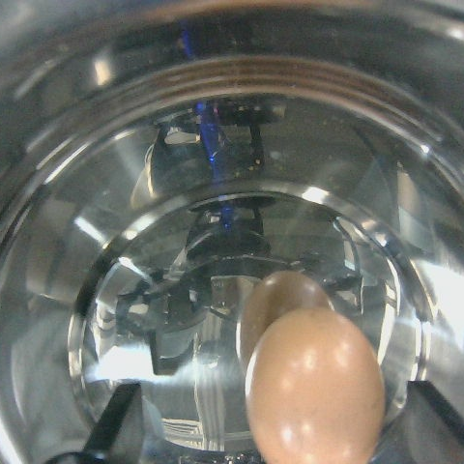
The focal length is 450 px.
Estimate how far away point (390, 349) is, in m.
0.178
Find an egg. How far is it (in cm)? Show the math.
Pixel: (314, 389)
Endpoints: (246, 385), (382, 385)
Apparent size = 382 - 246 = 136 px
Physical size ~ 3.7 cm
Depth = focal length * physical size / apparent size = 450 * 3.7 / 136 = 12.2 cm
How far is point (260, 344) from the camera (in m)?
0.130
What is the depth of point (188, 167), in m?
0.153
